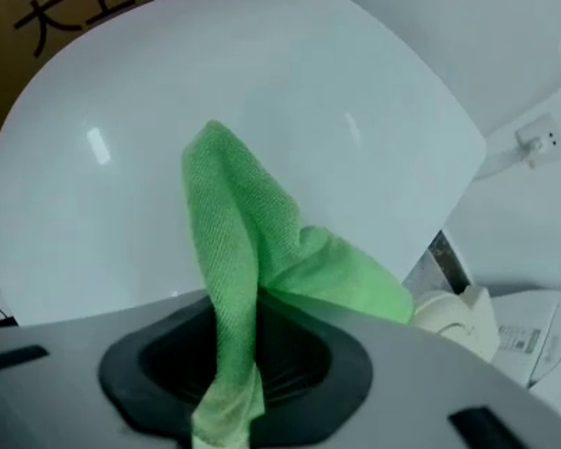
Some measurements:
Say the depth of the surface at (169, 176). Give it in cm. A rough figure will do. Approximately 12 cm
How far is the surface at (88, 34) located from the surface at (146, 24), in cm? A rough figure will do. Approximately 7 cm
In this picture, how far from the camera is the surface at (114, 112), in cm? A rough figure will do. Approximately 11 cm
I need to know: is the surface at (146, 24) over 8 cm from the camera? Yes
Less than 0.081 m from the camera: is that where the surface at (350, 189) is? No
